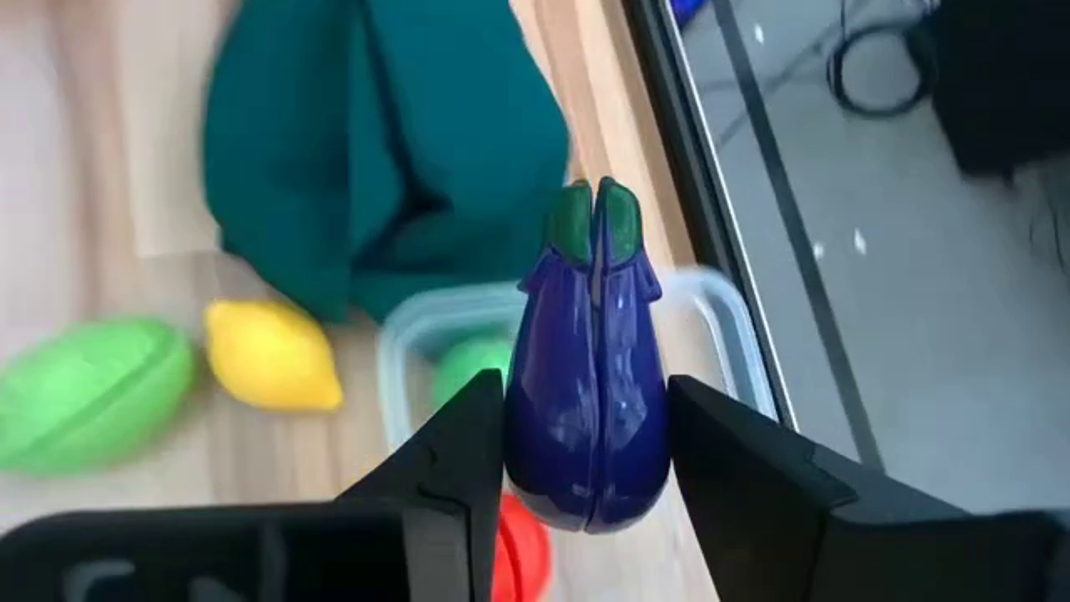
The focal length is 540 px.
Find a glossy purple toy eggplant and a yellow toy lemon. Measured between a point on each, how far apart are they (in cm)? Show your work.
Glossy purple toy eggplant: pixel (585, 385), depth ≈ 10.0 cm
Yellow toy lemon: pixel (271, 355), depth ≈ 21.3 cm
Gap in the image plane ≈ 11.2 cm
Depth gap = 21.3 - 10.0 = 11.3 cm
Total distance = sqrt(gap in the image plane^2 + depth gap^2) = sqrt(11.2^2 + 11.3^2) = 15.9 cm
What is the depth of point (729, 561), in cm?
8.0
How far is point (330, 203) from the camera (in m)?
0.238
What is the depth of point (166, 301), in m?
0.239
